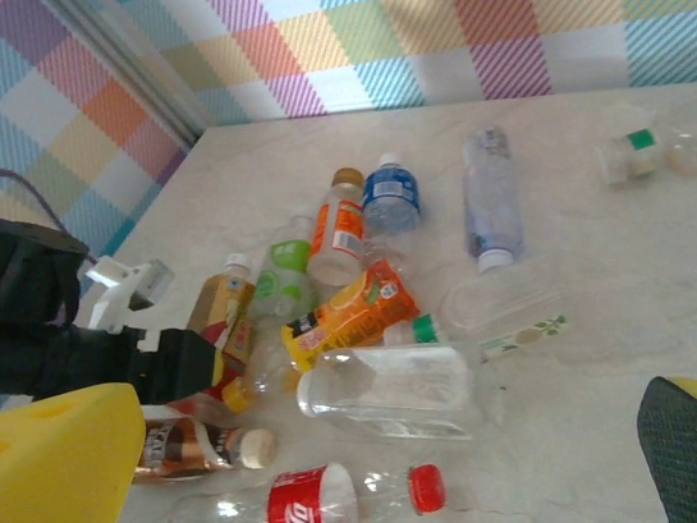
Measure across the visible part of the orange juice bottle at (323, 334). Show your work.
True size ≈ 18.5 cm
Edge pixels: (246, 383), (404, 285)
Apparent size = √((404 − 246)² + (383 − 285)²) = 186 px
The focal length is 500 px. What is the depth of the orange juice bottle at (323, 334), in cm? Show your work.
Distance = focal length × true size ÷ apparent size = 500 × 18.5 ÷ 186 = 49.7 cm
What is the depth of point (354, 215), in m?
0.56
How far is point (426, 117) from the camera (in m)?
0.69
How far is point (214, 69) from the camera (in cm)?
82.2
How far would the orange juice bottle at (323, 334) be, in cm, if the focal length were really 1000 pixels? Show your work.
Distance = focal length × true size ÷ apparent size = 1000 × 18.5 ÷ 186 = 99.5 cm
